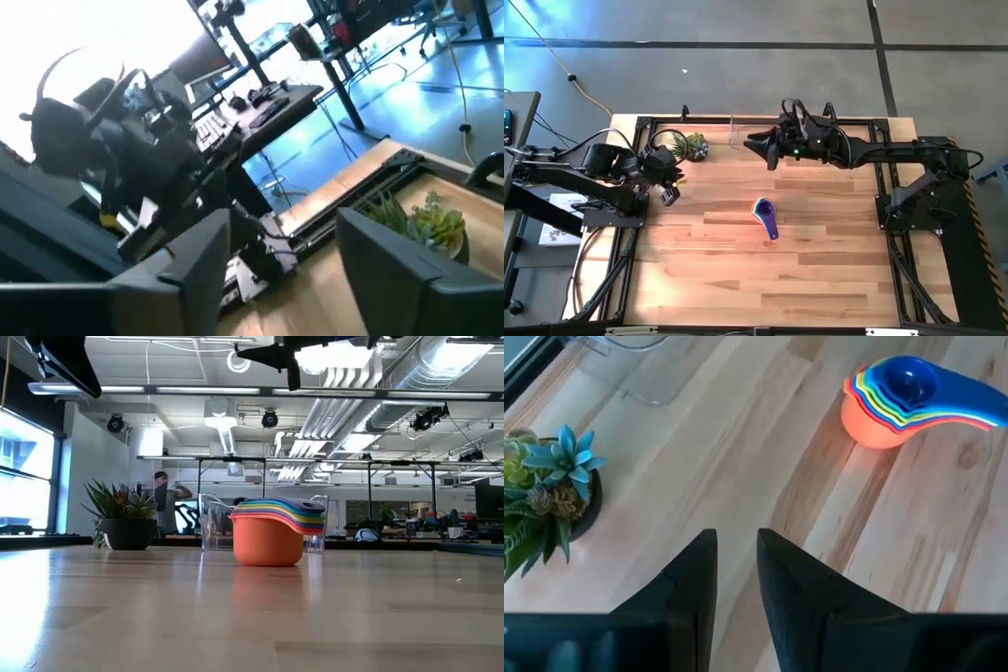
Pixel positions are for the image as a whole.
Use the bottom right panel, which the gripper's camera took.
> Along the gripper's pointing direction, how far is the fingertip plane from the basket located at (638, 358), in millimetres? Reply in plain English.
The approach depth from the fingertips to the basket located at (638, 358) is about 346 mm.
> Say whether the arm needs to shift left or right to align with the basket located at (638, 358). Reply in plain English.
Measured against the claw, the basket located at (638, 358) lies left.
